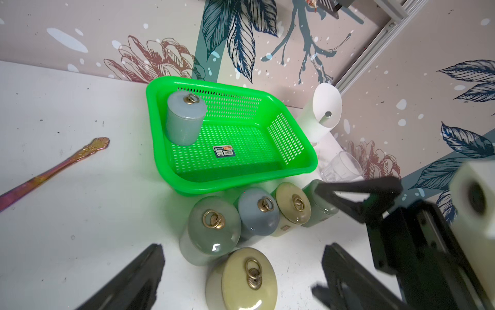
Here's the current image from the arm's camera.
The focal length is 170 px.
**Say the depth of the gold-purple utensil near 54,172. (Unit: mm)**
roughly 276mm

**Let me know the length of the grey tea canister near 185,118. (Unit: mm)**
roughly 113mm

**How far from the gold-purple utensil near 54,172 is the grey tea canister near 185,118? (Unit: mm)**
roughly 219mm

